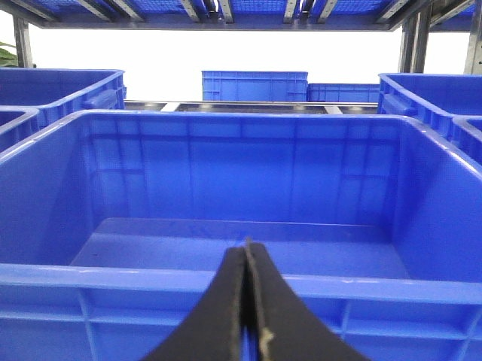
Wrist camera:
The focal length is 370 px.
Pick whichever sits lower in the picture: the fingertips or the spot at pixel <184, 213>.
the fingertips
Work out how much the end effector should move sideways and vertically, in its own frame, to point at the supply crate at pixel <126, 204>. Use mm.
left: 166mm, down: 159mm
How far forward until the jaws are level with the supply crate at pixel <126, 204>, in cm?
38.0cm
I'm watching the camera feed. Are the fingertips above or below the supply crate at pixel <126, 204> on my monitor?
below
